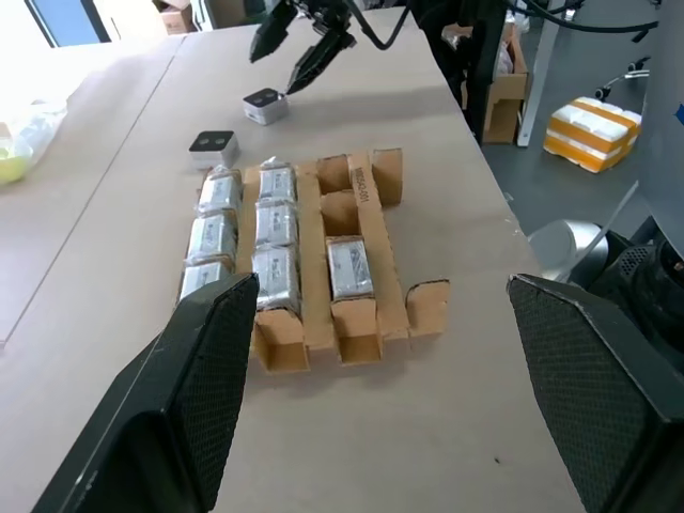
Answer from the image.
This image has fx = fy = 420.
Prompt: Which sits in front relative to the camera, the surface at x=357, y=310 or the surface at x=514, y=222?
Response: The surface at x=357, y=310

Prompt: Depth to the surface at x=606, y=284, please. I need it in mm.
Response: 405 mm

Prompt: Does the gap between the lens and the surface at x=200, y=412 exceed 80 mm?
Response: No

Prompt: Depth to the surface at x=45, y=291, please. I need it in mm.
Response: 333 mm

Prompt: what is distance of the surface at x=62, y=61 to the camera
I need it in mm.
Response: 700 mm

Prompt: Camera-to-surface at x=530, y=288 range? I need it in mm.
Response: 93 mm

